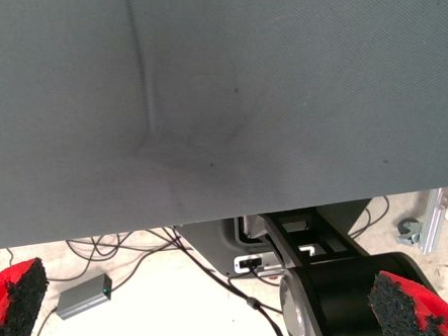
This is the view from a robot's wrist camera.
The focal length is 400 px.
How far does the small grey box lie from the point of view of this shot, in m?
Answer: Approximately 1.4 meters.
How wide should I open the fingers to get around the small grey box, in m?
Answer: Approximately 0.1 meters.
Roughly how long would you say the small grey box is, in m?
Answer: About 0.2 meters.
